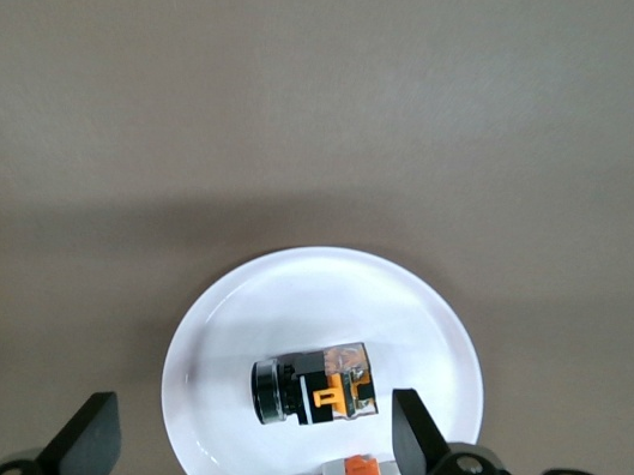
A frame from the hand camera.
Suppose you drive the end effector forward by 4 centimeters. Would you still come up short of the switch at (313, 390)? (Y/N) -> Y
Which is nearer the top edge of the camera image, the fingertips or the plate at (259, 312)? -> the plate at (259, 312)
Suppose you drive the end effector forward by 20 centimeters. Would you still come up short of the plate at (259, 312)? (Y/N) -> N
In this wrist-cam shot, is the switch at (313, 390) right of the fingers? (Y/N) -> Y
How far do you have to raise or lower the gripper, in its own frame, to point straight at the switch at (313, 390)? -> down: 3.6 centimeters
